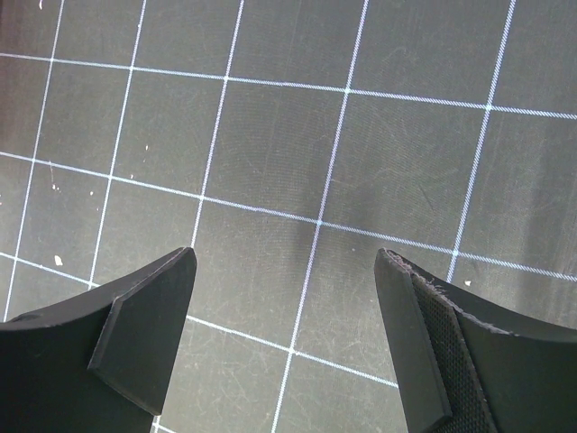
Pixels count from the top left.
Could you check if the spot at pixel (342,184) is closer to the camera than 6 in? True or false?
False.
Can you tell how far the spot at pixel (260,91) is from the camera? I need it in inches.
11.9 in.
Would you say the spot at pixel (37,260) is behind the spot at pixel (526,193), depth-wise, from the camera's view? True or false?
True.
